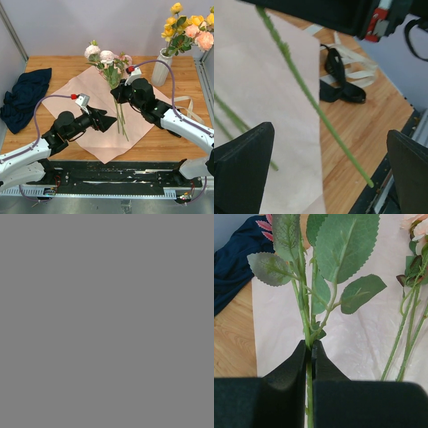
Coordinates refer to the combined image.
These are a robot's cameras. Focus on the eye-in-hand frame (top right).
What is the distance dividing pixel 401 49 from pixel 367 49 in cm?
12.3

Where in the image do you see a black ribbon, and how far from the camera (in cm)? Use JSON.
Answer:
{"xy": [339, 79], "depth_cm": 51.4}

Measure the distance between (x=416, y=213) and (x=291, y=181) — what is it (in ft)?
0.899

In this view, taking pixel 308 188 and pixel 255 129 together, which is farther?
pixel 308 188

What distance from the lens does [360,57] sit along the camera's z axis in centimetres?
62.6

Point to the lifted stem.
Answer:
(307, 91)

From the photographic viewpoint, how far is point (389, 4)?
0.121 metres

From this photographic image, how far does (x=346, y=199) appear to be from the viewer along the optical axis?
1.257ft

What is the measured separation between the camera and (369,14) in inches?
4.88

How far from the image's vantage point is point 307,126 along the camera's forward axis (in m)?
0.414

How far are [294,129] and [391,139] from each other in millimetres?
273

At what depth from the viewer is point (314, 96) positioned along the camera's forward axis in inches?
17.92

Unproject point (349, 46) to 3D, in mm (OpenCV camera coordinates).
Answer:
(86, -182, 654)

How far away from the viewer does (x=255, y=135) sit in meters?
0.120

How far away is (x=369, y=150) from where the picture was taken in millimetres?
474

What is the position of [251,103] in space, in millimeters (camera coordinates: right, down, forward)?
(-117, -7, 375)

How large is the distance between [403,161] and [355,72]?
1.584ft

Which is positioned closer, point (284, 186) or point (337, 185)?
point (284, 186)

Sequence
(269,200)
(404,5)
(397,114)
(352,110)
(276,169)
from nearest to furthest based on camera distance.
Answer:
(404,5)
(269,200)
(276,169)
(352,110)
(397,114)
